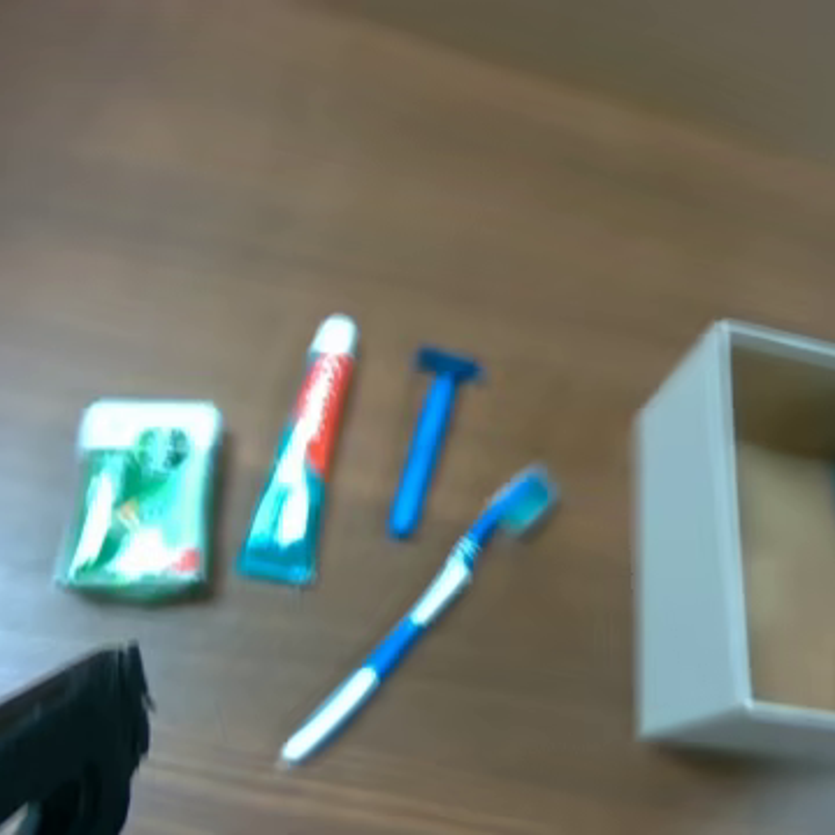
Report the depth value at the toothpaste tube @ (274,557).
Estimated at 35.8 cm.
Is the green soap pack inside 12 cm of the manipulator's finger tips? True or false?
false
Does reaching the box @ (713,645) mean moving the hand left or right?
Hmm, right.
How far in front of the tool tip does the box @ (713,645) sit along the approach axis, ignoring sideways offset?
16.8 cm ahead.
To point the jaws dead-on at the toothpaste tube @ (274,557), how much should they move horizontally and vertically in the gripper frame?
You'd move 11.4 cm left and 14.5 cm down.
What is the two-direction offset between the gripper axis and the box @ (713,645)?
Move the gripper 8.3 cm right and 15.0 cm down.
